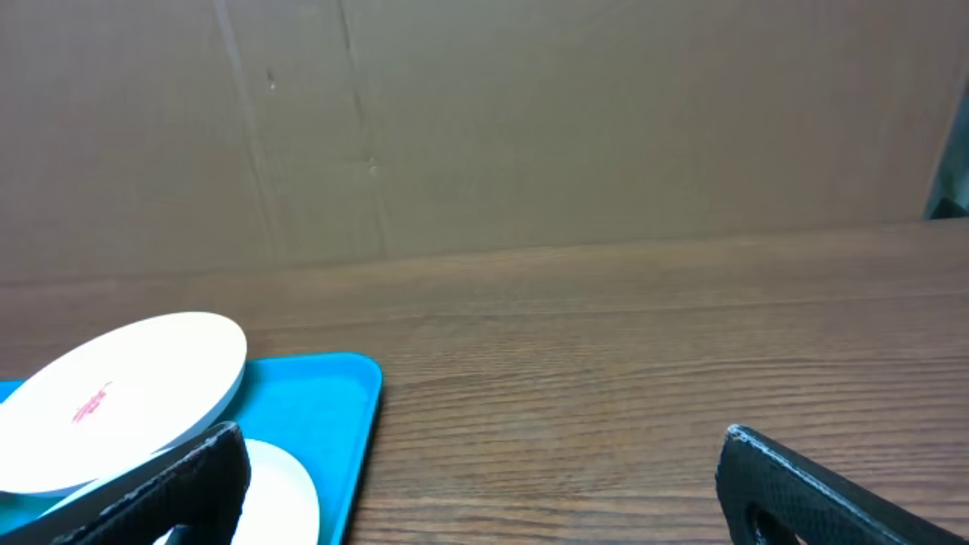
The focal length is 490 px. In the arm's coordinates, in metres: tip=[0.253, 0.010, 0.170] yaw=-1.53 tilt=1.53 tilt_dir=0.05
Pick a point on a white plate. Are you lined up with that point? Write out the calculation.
White plate: pixel (130, 385)
Spot straight below the gripper: below the image
Offset right in the image ≈ -0.318 m
Offset up in the image ≈ 0.255 m
Image right, in the arm's axes = (cos(yaw), sin(yaw)) = (cos(-1.53), sin(-1.53)) = (0.041, -0.999)
Image up, in the arm's axes = (-sin(yaw), cos(yaw)) = (0.999, 0.041)
Move = offset right × image right + offset up × image up = -0.318 × (0.041, -0.999) + 0.255 × (0.999, 0.041) = (0.242, 0.328) m
Target = tip + move = (0.253, 0.010) + (0.242, 0.328) = (0.495, 0.338) m
Distance to move = √(0.242² + 0.328²) = 0.408 m
Lined up (within 0.02 m)? 0.408 ≥ 0.02, so no
